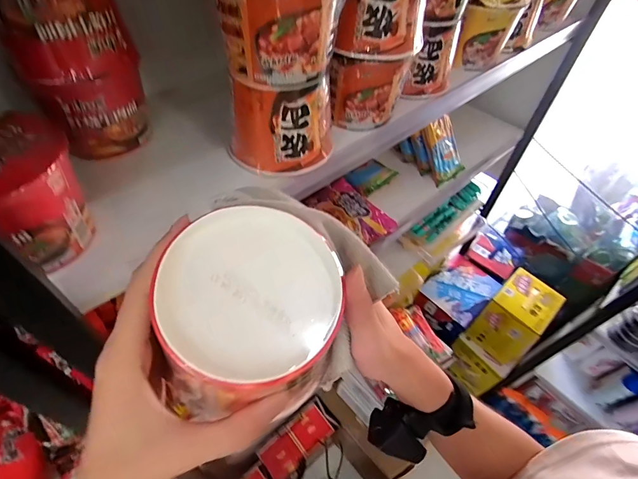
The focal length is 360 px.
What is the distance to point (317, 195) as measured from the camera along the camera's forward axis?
767 mm

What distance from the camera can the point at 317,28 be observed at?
343 millimetres

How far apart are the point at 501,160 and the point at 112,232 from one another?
115.3 cm

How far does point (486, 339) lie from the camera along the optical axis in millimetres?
1340

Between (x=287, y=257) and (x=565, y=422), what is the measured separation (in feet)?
5.631

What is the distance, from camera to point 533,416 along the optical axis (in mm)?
1349

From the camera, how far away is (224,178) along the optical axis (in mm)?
530

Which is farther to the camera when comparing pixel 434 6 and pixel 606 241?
pixel 606 241

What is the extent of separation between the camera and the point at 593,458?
31.0 cm

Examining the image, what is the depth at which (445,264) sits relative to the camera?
4.787 feet

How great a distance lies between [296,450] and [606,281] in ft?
4.115

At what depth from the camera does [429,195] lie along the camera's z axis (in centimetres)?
91.9

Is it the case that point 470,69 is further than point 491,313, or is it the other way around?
point 491,313

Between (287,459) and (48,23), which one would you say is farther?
(287,459)

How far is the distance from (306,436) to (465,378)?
0.704 m

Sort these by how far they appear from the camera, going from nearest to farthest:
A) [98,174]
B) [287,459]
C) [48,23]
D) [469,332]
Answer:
[48,23] → [98,174] → [287,459] → [469,332]

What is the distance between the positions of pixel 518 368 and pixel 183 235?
56.70 inches

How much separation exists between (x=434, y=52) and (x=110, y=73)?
449 millimetres

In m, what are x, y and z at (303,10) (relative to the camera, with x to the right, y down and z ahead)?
(-0.014, -0.205, 0.323)

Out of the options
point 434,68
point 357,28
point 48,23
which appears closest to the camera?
point 48,23

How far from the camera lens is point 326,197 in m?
0.765

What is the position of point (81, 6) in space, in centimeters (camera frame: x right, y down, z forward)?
(-22.4, -21.9, 34.0)

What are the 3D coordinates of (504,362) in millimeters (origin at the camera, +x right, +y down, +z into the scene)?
(679, 448, 1319)
